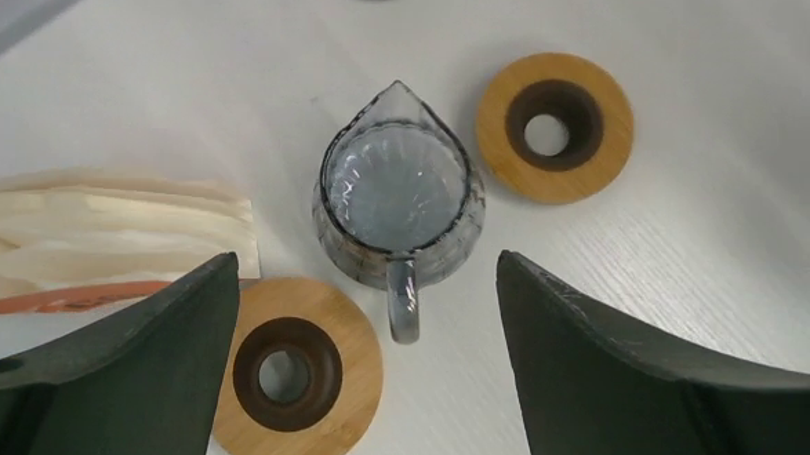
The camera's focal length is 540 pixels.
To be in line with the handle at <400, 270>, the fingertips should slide 1.6 cm right.
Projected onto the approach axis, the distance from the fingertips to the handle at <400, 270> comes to 6.9 cm.
